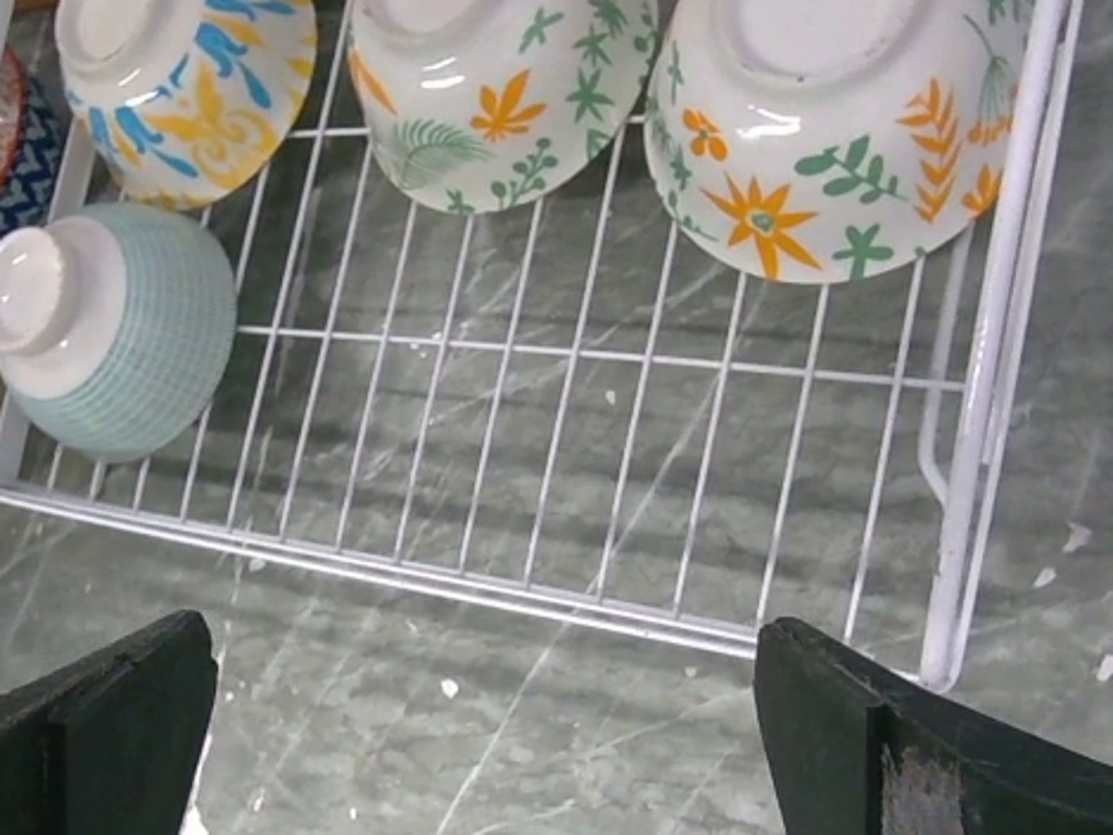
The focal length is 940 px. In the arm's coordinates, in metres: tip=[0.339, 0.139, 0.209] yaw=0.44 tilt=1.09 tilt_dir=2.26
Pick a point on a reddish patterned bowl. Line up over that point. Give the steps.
Reddish patterned bowl: pixel (17, 162)
Spot straight below the gripper: (750, 645)
Gap right in the picture: about -0.327 m
Gap up in the picture: about 0.230 m
Picture right, in the arm's axes = (cos(yaw), sin(yaw)) = (cos(0.44), sin(0.44)) = (0.905, 0.426)
Picture up, in the arm's axes = (-sin(yaw), cos(yaw)) = (-0.426, 0.905)
Move = gap right * picture right + gap up * picture up = -0.327 * (0.905, 0.426) + 0.230 * (-0.426, 0.905) = (-0.394, 0.069) m
Goal = tip + move = (0.339, 0.139) + (-0.394, 0.069) = (-0.055, 0.208) m
Length of the move = sqrt((-0.394)^2 + 0.069^2) = 0.400 m
Lined up to begin with (within 0.02 m)? 0.400 >= 0.02, so no
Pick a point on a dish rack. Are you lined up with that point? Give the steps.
Dish rack: pixel (492, 411)
Spot straight below the gripper: (750, 645)
Gap right in the picture: about -0.098 m
Gap up in the picture: about 0.094 m
Picture right, in the arm's axes = (cos(yaw), sin(yaw)) = (cos(0.44), sin(0.44)) = (0.905, 0.426)
Picture up, in the arm's axes = (-sin(yaw), cos(yaw)) = (-0.426, 0.905)
Move = gap right * picture right + gap up * picture up = -0.098 * (0.905, 0.426) + 0.094 * (-0.426, 0.905) = (-0.129, 0.043) m
Goal = tip + move = (0.339, 0.139) + (-0.129, 0.043) = (0.210, 0.182) m
Length of the move = sqrt((-0.129)^2 + 0.043^2) = 0.136 m
Lined up (within 0.02 m)? 0.136 >= 0.02, so no
